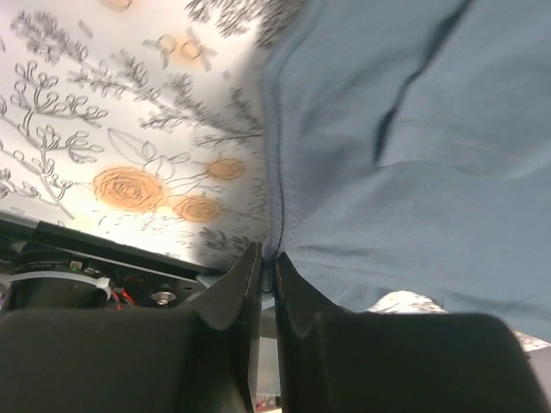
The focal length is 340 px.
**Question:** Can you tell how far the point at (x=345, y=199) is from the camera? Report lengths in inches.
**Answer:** 6.7 in

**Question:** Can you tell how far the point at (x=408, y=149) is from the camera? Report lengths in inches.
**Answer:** 6.2 in

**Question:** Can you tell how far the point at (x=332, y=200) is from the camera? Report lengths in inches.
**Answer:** 6.7 in

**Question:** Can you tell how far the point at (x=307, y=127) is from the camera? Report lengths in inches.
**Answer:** 5.5 in

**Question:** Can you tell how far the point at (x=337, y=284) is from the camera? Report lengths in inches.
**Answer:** 9.2 in

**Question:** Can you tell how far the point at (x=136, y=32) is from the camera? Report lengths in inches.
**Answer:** 4.8 in

